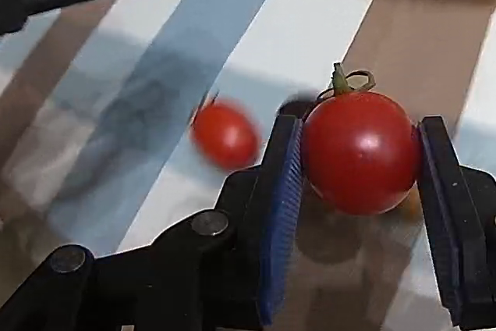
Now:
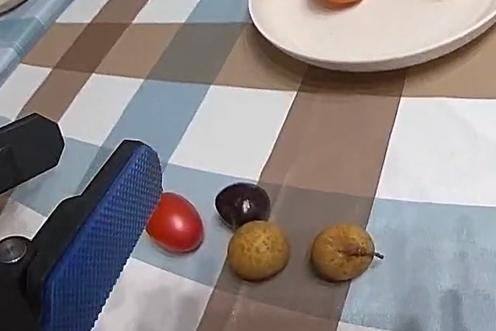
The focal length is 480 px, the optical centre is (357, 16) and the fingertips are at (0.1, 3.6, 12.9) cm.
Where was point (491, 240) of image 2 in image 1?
out of view
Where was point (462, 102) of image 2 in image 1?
out of view
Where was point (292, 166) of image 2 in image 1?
[366, 78]
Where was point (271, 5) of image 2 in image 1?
out of view
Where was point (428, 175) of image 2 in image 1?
out of view
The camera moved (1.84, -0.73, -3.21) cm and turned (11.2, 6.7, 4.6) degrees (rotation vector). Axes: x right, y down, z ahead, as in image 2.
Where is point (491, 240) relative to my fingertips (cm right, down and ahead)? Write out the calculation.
Match in image 1: out of view, so can't triangulate
Depth ≈ 19.8 cm
Right of the camera ≈ 6.2 cm
Down from the camera ≈ 10.3 cm
From the fingertips = (right, down, depth) - fingertips = (6.2, 10.3, 19.8) - (0.1, 3.6, 12.9) = (6.1, 6.7, 6.9) cm
Between the fingers? no
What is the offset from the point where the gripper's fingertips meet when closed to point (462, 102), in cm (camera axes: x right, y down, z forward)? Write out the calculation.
Match in image 1: out of view, so can't triangulate
Depth ≈ 26.6 cm
Right of the camera ≈ 6.0 cm
Down from the camera ≈ 4.9 cm
From the fingertips = (right, down, depth) - fingertips = (6.0, 4.9, 26.6) - (0.1, 3.6, 12.9) = (5.9, 1.3, 13.7) cm
Between the fingers? no
